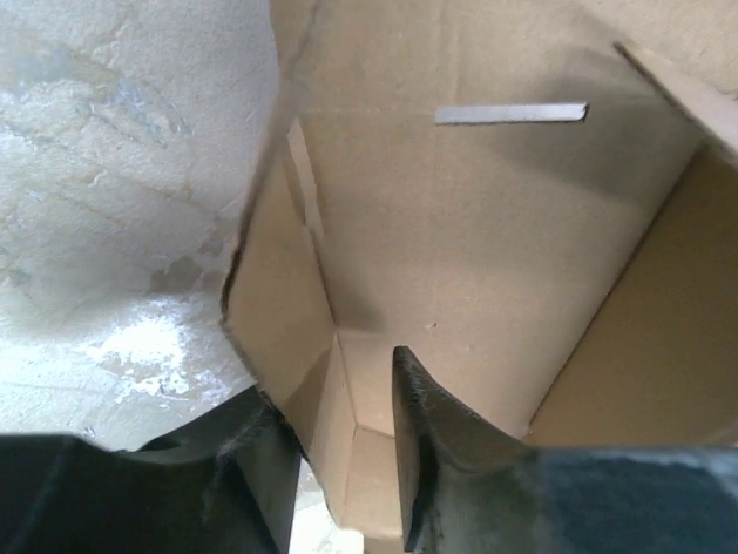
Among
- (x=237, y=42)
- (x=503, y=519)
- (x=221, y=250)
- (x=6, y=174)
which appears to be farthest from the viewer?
(x=221, y=250)

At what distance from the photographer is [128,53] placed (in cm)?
12.5

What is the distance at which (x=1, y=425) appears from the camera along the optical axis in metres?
0.137

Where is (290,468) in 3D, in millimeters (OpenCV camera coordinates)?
(-19, 46, 108)

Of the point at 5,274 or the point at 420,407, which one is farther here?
the point at 5,274

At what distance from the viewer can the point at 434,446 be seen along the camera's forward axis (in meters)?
0.071

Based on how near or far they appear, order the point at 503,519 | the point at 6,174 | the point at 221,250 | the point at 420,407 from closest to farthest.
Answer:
the point at 503,519, the point at 420,407, the point at 6,174, the point at 221,250

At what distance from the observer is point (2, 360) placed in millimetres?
131

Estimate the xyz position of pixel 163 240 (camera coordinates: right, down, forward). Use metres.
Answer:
(-0.067, -0.012, 0.149)

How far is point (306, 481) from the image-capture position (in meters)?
0.241

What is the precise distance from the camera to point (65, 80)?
0.118m

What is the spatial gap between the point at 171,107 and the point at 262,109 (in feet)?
0.098

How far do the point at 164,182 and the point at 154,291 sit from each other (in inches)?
1.44

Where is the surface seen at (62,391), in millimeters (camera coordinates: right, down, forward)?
(-97, 36, 145)

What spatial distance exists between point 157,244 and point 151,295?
0.018 metres

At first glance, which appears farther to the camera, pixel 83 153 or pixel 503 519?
pixel 83 153

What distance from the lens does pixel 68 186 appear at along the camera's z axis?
12.7cm

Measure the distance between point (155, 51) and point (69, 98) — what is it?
1.03 inches

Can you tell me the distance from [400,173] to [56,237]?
99 millimetres

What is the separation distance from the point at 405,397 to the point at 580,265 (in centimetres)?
6.9

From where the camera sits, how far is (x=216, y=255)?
16.3 centimetres

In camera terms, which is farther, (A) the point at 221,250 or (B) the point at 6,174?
(A) the point at 221,250

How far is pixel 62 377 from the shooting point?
5.64 inches
